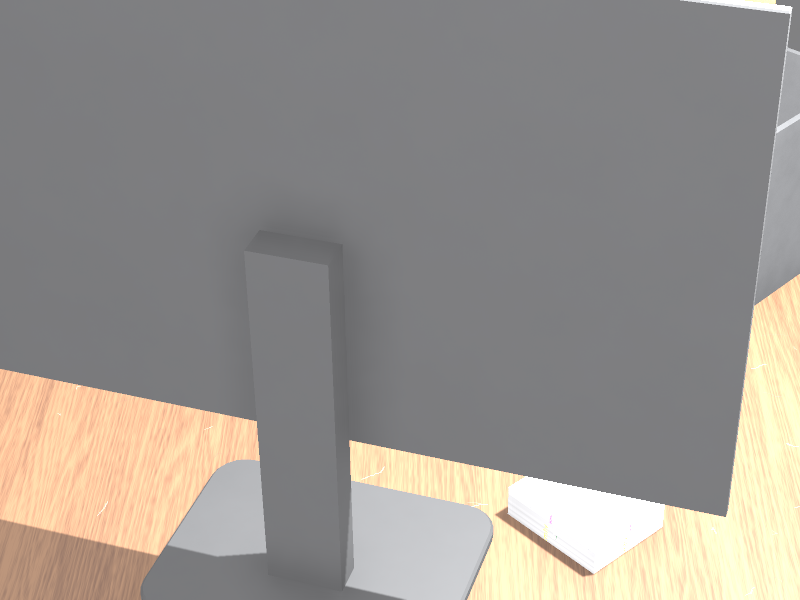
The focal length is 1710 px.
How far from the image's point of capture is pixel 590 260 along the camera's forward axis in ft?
3.279

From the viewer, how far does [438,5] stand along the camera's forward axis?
37.02 inches

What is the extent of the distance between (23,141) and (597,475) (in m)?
0.423

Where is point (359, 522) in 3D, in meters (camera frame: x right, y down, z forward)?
(-0.029, 0.162, 1.241)

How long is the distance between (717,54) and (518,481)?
443 mm

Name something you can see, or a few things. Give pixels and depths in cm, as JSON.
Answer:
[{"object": "box", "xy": [583, 519], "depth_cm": 121.5}]

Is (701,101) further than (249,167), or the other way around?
(249,167)

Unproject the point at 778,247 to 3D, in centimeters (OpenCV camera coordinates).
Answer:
(32.6, -4.5, 147.0)

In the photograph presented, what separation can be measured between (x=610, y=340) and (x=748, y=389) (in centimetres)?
39.3

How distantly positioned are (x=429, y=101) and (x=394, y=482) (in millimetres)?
405

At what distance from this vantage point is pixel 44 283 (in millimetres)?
1150

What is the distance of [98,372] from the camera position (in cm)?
118.0

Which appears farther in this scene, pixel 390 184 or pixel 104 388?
pixel 104 388

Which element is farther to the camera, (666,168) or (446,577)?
(446,577)

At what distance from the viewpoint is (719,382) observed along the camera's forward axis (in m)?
1.017

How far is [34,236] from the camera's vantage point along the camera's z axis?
3.708ft

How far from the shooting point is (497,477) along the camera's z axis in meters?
1.296

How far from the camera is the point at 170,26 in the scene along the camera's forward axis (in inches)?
39.56
